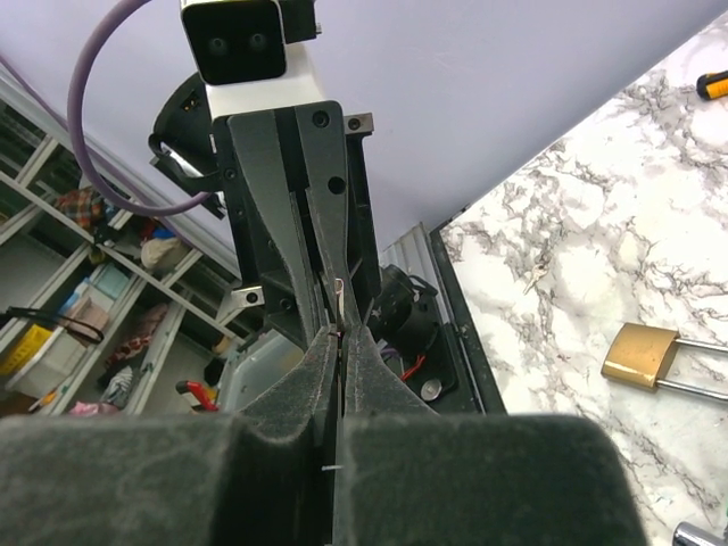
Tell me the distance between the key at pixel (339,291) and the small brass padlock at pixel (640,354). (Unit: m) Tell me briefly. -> I'd say 0.331m.
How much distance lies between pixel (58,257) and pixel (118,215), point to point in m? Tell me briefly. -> About 0.495m apart.
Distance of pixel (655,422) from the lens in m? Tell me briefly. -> Pixel (655,422) sits about 0.354m away.
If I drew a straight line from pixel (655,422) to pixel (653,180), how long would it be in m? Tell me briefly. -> The distance is about 0.295m.
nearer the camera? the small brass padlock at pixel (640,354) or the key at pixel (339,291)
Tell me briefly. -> Looks like the key.
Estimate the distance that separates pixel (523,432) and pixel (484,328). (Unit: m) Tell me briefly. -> I'd say 0.545m.
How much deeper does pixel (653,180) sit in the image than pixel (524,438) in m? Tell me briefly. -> Around 0.478m, I think.
